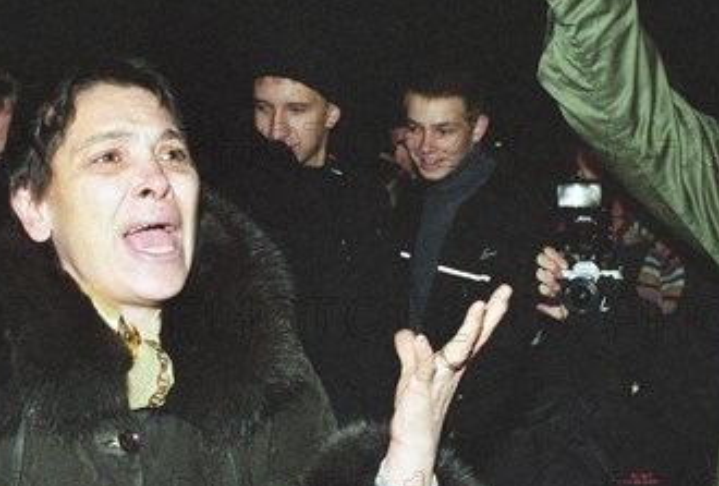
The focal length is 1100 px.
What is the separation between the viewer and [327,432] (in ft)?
8.46

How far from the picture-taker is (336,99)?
4.26 m

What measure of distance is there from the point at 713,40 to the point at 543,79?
9597mm

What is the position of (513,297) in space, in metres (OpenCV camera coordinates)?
(0.51, 0.18, 3.65)

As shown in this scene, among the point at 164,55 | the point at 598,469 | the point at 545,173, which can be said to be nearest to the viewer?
the point at 598,469

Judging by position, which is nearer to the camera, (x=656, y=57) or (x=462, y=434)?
(x=656, y=57)

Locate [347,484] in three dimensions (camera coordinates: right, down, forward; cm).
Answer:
(-3, 52, 236)

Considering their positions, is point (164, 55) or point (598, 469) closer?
point (598, 469)

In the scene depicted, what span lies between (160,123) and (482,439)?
5.44 ft

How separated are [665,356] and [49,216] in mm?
1850

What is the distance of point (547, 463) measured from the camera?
3.41m

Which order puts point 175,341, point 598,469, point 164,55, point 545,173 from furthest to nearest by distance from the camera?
point 164,55 > point 545,173 > point 598,469 > point 175,341

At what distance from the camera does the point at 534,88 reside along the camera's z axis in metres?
10.6

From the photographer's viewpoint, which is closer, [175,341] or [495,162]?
[175,341]

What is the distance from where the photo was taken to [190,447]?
2.33 meters

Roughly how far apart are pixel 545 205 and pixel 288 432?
1567mm

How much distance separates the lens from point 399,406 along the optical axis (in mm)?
2301

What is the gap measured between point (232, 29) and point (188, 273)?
615 cm

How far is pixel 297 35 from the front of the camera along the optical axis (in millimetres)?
4391

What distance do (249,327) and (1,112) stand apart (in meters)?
1.64

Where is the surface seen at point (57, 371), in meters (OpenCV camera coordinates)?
(-0.59, 0.25, 2.18)

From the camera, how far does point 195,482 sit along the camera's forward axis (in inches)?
90.9

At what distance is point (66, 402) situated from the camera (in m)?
2.17
